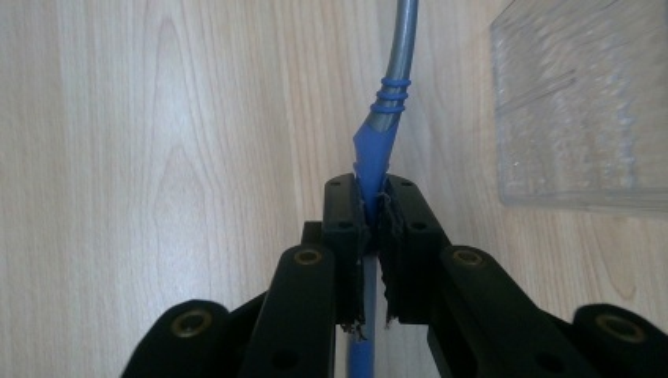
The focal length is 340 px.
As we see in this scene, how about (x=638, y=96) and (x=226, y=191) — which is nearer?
(x=638, y=96)

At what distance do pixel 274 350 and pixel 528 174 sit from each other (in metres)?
0.143

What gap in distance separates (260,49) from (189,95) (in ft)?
0.130

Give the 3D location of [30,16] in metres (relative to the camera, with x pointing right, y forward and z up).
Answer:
(-0.134, 0.151, 0.076)

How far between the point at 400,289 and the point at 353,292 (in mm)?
11

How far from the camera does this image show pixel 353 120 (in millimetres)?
167

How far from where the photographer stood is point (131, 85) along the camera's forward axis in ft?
0.507

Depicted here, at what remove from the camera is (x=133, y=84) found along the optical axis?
15.5 centimetres

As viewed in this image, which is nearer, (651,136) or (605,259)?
(651,136)

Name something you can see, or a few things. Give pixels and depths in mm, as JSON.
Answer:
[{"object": "blue-and-grey handled utensil", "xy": [383, 111], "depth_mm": 91}]

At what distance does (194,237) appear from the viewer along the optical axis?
0.506 feet

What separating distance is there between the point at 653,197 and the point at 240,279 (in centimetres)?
15.1

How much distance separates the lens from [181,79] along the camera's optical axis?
15.8 centimetres

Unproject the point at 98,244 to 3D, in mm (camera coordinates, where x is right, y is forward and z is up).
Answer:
(-103, 149, -25)

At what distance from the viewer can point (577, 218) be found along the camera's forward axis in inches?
7.07

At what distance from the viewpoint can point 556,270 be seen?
17.6 centimetres

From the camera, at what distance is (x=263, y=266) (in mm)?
157

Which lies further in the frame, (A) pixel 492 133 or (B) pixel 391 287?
(A) pixel 492 133
